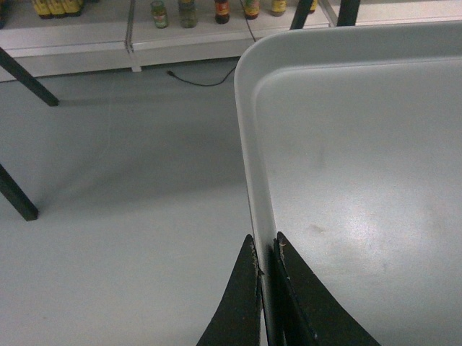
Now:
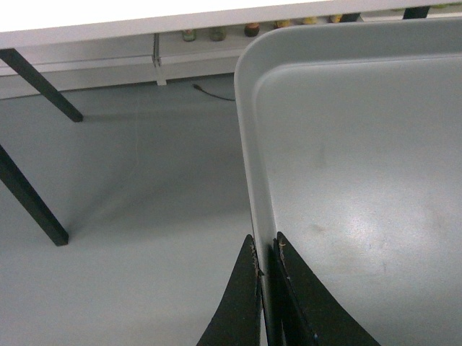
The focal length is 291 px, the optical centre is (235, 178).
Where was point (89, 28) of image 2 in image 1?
out of view
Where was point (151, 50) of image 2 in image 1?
[124, 35]
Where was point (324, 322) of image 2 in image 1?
on the gripper
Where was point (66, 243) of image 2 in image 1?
[36, 218]
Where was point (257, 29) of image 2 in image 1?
[227, 16]
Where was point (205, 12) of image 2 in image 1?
out of view
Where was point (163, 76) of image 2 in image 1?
[137, 62]
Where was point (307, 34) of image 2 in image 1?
moved
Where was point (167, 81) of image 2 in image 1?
[142, 67]
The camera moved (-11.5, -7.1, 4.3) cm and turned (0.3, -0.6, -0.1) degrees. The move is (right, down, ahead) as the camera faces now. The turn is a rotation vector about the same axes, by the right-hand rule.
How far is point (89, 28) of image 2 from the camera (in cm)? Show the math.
Match in image 1: out of view, so can't triangulate
Estimated depth ~ 37.1 cm
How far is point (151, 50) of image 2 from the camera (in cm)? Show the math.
Match in image 1: (124, 35)
Lens distortion: small
Without the rotation = (124, 35) rotated by (-0.3, 0.6, 0.1) degrees = (128, 37)
Parallax in x = 128 - 151 = -23 px
Pixels from centre = 128 - 235 = -107 px
Depth = (focal length * move right - pixels from centre * move ahead) / parallax = (291 * (-11.5) - (-107) * 4.3) / (-23) = (-3346.5 - (-460.1)) / (-23) = -2886.4 / (-23) = 125.5 cm
